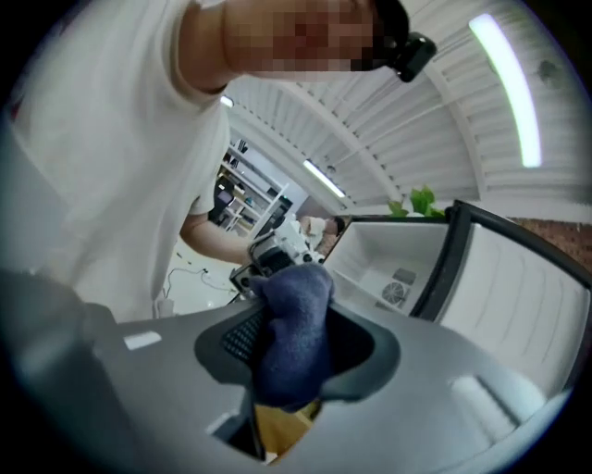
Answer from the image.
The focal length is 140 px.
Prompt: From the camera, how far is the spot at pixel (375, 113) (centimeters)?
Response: Around 126.7 centimeters.

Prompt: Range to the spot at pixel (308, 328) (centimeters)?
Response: I'd say 7.8 centimeters.

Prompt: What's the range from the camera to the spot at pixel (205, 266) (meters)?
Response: The camera is 1.674 meters from the spot at pixel (205, 266).

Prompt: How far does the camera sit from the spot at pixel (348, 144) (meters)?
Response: Looks like 1.885 meters.

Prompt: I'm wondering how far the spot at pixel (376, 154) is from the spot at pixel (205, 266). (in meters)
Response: Around 3.000 meters.

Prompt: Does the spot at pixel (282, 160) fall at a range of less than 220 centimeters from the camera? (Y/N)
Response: N

